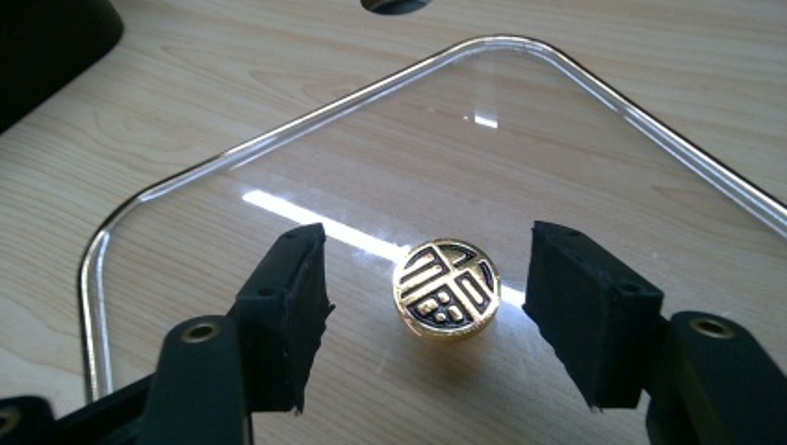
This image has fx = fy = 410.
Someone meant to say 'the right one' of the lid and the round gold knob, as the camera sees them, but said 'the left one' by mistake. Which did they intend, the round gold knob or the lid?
The round gold knob.
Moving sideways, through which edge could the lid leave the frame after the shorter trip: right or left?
Left.
